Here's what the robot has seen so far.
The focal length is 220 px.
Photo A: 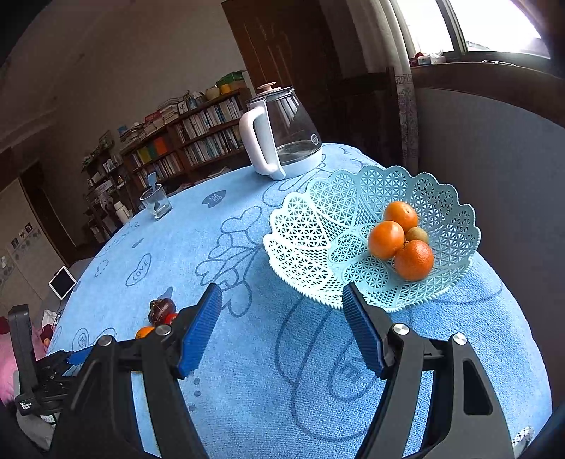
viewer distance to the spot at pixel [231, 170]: 7 ft
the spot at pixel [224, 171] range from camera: 7 ft
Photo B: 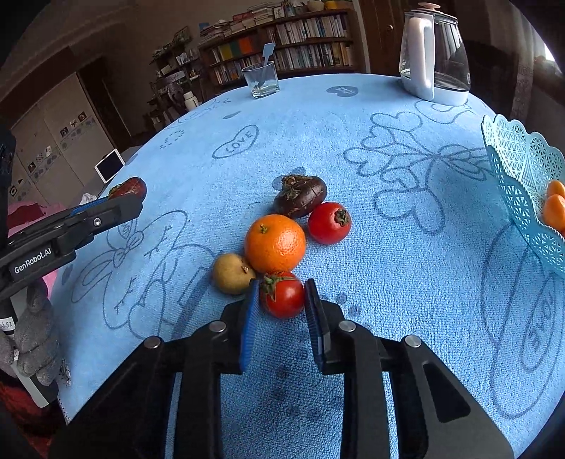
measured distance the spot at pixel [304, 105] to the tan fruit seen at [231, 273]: 1 ft
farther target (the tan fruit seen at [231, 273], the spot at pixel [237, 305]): The tan fruit seen at [231, 273]
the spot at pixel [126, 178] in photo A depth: 7 ft
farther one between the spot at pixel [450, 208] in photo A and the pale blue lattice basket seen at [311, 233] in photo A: The pale blue lattice basket seen at [311, 233] in photo A
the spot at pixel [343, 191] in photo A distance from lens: 1 ft
